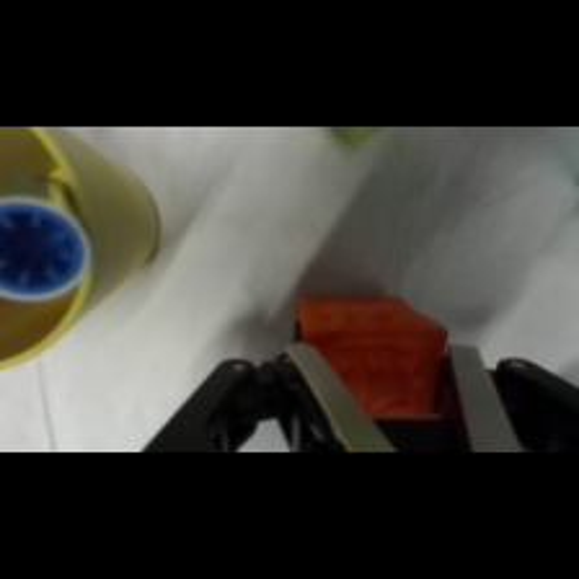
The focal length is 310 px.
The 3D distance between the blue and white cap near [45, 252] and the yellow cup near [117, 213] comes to 4 cm.
